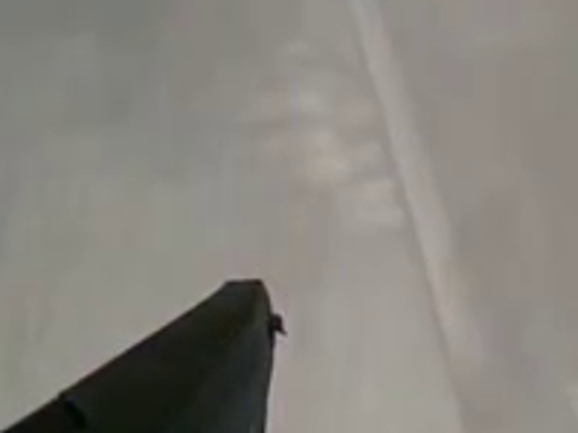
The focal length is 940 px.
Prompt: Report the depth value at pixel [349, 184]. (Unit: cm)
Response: Approximately 26.8 cm.

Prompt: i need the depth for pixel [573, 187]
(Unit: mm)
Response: Approximately 264 mm.

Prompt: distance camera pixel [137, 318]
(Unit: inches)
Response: Approximately 9.9 in.

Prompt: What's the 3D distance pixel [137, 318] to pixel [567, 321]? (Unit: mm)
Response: Approximately 113 mm.

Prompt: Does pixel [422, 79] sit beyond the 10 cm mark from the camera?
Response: Yes.

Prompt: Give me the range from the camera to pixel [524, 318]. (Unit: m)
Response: Approximately 0.246 m.

